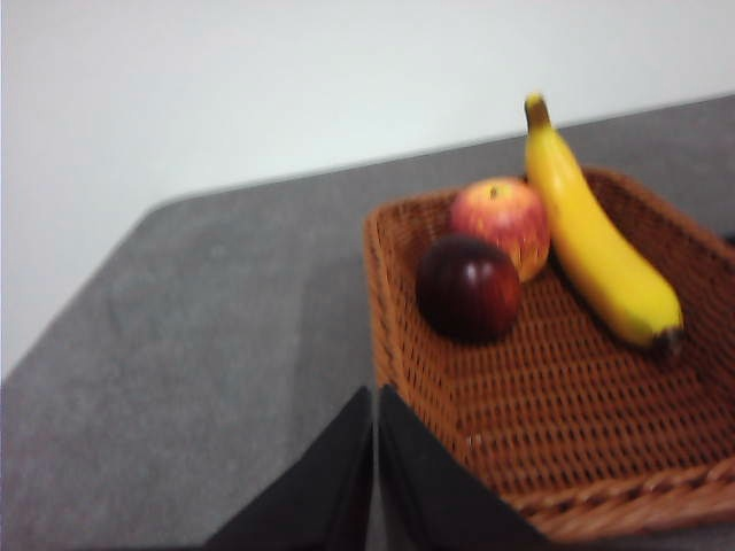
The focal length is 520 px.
- the spot at pixel column 200, row 251 depth: 0.545 m.
- the spot at pixel column 139, row 370 to the spot at pixel column 341, row 293 dist: 0.158 m.
- the spot at pixel column 308, row 377 vs the spot at pixel column 349, row 440 nearer: The spot at pixel column 349, row 440.
- the spot at pixel column 587, row 474 depth (from camera): 0.238 m.
